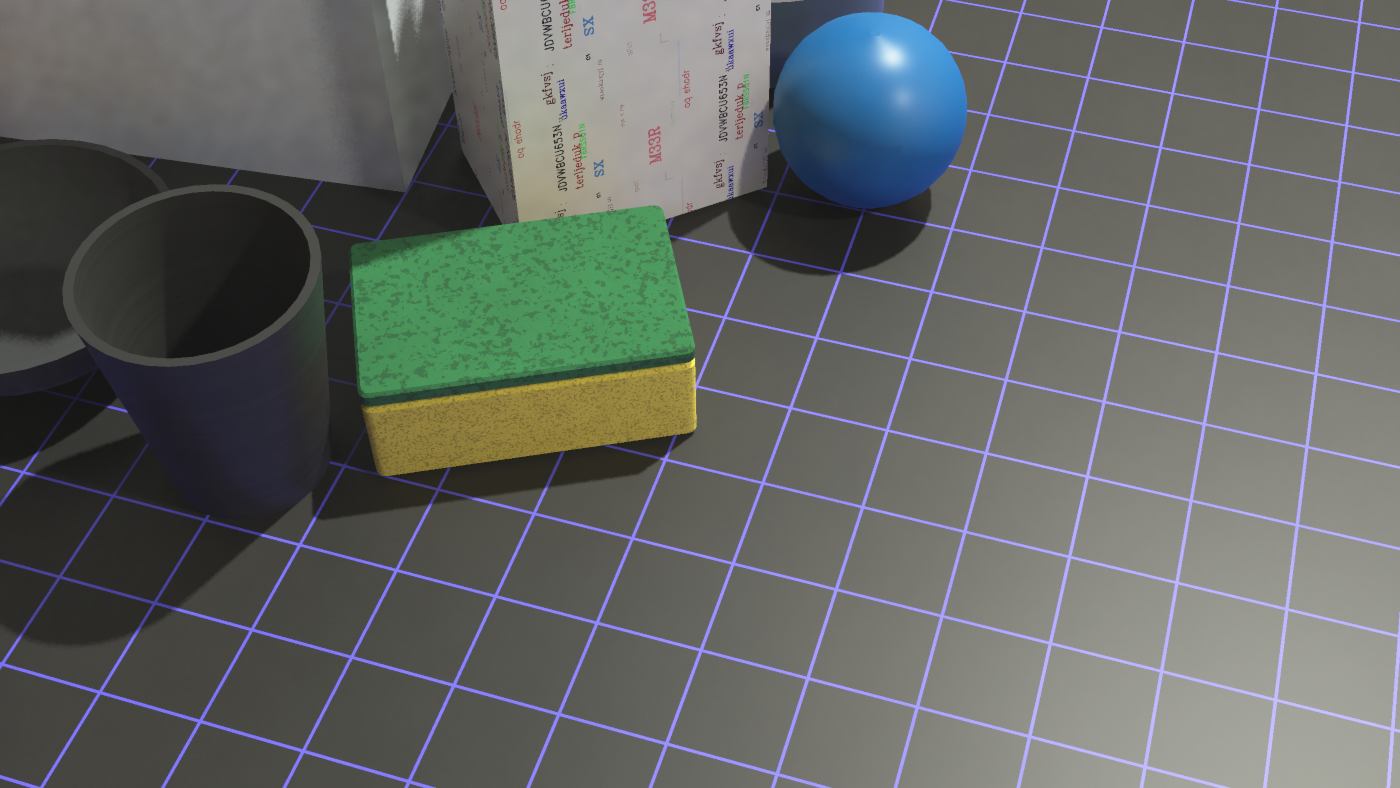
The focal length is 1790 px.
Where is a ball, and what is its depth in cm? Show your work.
Position in the image: (870, 110)
Endpoints: (773, 110), (966, 110)
Span in the image = 966 - 773 = 193 px
Actual span ~ 6.5 cm
Distance = focal length * actual span / span in the image = 1790 * 6.5 / 193 = 60.3 cm
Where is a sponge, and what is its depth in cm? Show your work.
Position in the image: (521, 340)
Endpoints: (356, 362), (687, 314)
Span in the image = sqrt((687 - 356)**2 + (362 - 314)**2) = 334 px
Actual span ~ 10.1 cm
Distance = focal length * actual span / span in the image = 1790 * 10.1 / 334 = 54.1 cm
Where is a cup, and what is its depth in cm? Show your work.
Position in the image: (206, 300)
Endpoints: (143, 199), (321, 478)
Span in the image = sqrt((321 - 143)**2 + (478 - 199)**2) = 331 px
Actual span ~ 10.0 cm
Distance = focal length * actual span / span in the image = 1790 * 10.0 / 331 = 54.1 cm
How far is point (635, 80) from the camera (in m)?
0.585
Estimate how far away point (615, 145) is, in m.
0.602
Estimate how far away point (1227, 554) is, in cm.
54.1
